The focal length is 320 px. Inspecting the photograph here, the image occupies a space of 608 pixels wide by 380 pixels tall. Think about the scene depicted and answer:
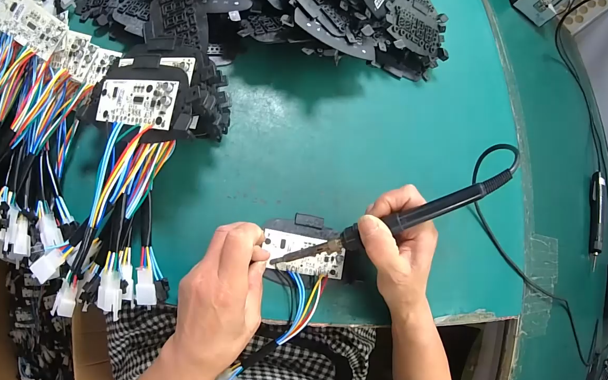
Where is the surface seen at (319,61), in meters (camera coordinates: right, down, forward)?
(0.020, -0.153, 0.366)

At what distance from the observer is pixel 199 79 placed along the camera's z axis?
220mm

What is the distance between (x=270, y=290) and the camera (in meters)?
0.295

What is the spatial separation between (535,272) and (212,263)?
49.9 cm

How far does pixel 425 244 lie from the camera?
24.3cm

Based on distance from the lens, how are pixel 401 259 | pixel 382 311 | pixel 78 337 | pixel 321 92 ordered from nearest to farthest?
pixel 401 259
pixel 382 311
pixel 321 92
pixel 78 337

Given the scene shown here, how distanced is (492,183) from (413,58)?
265 millimetres

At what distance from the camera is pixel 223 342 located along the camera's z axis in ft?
0.698

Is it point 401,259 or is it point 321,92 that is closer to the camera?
point 401,259

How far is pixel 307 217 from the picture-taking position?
1.040 feet

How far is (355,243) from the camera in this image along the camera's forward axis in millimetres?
252

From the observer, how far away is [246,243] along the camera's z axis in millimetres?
216

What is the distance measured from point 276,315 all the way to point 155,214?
0.147 meters

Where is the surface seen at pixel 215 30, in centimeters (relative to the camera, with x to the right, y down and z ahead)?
(-10.2, -18.6, 33.5)

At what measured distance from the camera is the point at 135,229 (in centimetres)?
25.4

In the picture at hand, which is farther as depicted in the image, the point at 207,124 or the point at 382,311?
the point at 382,311

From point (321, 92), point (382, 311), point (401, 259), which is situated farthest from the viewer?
point (321, 92)

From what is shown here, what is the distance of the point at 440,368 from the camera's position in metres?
0.291

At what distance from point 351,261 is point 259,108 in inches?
7.19

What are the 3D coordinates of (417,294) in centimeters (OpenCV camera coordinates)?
(9.9, 9.1, 25.8)

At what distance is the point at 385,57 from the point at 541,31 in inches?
26.80

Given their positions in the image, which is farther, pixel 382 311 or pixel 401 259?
pixel 382 311

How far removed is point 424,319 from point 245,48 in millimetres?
345
